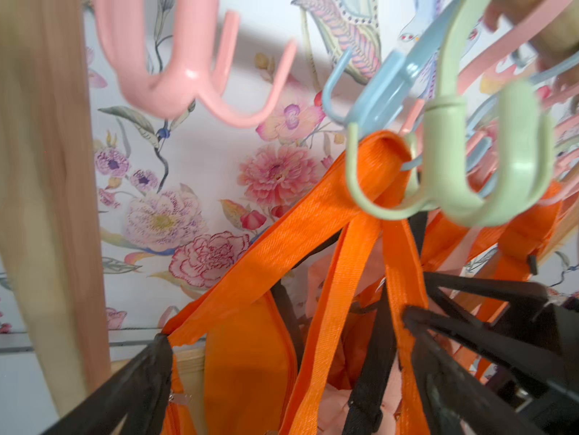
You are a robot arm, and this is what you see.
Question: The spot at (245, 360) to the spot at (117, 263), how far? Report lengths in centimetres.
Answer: 24.8 centimetres

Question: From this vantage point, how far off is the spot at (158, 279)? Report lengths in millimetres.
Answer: 435 millimetres

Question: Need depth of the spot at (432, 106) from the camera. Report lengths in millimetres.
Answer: 94 millimetres

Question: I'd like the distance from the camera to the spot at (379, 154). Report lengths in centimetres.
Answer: 11.5 centimetres

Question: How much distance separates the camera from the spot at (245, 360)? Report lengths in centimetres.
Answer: 37.2 centimetres

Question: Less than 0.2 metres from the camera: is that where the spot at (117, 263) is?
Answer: nope

